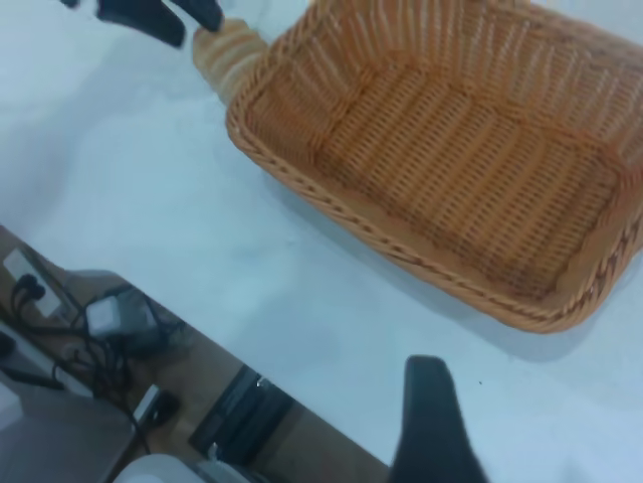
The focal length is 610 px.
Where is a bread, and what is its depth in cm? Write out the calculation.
Pixel: (227, 44)
Edges: (204, 79), (244, 22)
Span in the image = √((244 - 204)² + (79 - 22)²) = 70 px
Actual span ≈ 6.3 cm
Distance from the camera = focal length · actual span / span in the image = 610 · 6.3 / 70 = 54.9 cm
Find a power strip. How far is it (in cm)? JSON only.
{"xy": [34, 284], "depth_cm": 166.2}
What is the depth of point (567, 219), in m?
0.448
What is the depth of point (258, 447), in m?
1.349
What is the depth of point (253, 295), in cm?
50.4
